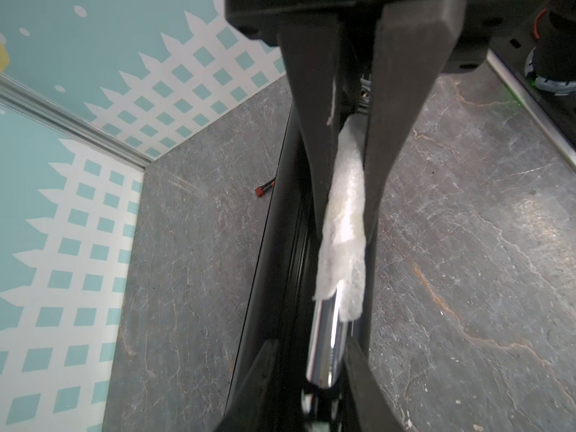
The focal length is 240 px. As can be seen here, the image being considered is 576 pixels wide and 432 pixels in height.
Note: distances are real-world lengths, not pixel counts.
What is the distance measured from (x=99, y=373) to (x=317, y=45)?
0.63m

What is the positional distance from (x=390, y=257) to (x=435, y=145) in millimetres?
139

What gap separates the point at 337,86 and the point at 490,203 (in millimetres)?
245

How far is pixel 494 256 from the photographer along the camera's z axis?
0.710ft

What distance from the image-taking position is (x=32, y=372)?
423 millimetres

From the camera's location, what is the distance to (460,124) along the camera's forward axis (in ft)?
0.88

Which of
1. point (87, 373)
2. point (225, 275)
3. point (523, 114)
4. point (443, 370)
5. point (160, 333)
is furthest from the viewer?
point (87, 373)

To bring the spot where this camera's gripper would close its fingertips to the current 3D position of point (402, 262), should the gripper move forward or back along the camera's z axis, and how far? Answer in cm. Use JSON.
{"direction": "forward", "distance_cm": 16.2}

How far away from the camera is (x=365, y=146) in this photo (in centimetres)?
8.5

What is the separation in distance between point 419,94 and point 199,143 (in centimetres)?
54.4

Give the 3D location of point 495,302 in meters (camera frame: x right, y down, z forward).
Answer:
(0.190, 0.074, 0.207)

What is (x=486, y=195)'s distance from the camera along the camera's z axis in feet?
0.77

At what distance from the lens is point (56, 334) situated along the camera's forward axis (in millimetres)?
460

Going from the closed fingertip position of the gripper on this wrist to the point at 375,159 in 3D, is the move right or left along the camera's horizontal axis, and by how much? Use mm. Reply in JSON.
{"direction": "right", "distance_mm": 23}

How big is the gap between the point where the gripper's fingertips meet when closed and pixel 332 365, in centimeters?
2.6

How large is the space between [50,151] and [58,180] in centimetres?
6.2

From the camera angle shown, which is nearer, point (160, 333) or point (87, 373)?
point (160, 333)

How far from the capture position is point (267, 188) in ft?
1.30

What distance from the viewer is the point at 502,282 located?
0.682ft

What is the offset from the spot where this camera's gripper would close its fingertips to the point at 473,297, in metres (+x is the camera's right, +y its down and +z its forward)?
(0.167, 0.024, 0.120)

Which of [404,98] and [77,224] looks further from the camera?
[77,224]

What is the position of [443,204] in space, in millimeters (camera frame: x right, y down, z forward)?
(173, -12, 253)

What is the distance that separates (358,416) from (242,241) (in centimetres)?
34.4

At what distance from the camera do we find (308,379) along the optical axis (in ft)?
0.24

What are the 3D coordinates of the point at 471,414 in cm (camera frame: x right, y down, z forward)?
(15.6, 15.7, 19.6)

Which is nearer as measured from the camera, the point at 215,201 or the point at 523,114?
the point at 523,114

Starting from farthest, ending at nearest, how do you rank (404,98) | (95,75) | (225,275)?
(95,75) > (225,275) > (404,98)
